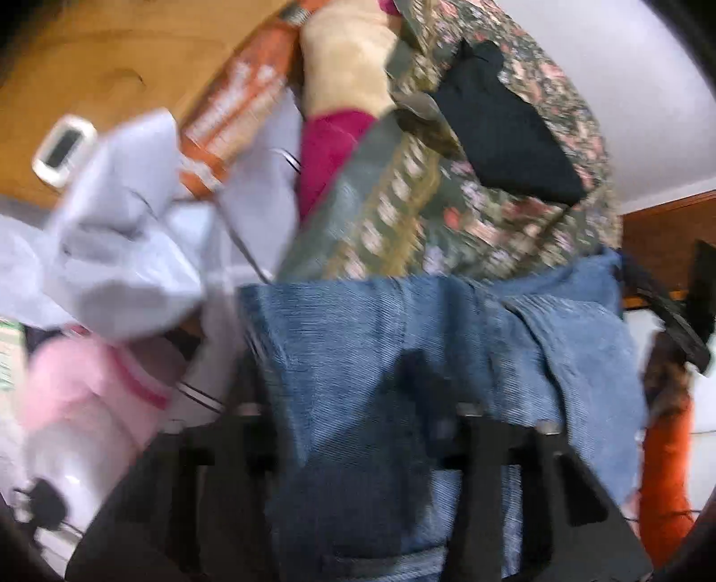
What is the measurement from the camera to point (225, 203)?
0.539 feet

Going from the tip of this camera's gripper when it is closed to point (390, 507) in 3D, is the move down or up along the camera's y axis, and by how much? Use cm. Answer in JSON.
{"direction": "down", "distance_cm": 4.5}

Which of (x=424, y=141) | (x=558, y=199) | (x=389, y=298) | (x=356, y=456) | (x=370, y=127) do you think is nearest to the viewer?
(x=356, y=456)

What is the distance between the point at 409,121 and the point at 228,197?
5.27 inches

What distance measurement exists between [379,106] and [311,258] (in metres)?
0.11

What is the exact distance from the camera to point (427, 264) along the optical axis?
0.18 metres

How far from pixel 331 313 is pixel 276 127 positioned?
154mm

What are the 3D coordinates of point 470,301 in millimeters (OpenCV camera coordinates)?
(54, 6, 127)

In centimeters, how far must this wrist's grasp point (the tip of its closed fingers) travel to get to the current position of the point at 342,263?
4.8

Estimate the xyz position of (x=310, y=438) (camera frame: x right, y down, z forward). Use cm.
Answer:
(-1.8, 5.4, 8.7)

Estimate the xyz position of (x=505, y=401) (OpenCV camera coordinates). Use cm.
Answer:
(6.0, 4.7, 9.5)

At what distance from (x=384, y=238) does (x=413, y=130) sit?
85 mm

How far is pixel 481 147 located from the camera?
0.24 metres

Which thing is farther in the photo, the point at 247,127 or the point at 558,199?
the point at 558,199

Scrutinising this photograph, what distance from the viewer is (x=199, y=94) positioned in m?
0.13

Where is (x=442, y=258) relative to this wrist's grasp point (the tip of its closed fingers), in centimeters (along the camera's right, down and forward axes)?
(5.8, -5.6, 5.4)

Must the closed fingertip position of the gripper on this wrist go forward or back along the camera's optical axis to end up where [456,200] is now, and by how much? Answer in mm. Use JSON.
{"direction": "forward", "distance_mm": 82}

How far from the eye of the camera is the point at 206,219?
167 millimetres

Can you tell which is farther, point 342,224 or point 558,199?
point 558,199

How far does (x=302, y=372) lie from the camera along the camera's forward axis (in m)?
0.10

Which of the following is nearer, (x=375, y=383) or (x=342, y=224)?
(x=375, y=383)

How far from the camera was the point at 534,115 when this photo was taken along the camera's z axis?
12.35 inches

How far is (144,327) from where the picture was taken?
12.4 cm

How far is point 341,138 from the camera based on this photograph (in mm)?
145

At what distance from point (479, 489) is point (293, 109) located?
0.777 ft

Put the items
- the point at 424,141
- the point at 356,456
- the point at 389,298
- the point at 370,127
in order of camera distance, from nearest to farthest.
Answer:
the point at 356,456 < the point at 389,298 < the point at 370,127 < the point at 424,141

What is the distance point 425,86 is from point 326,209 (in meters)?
0.19
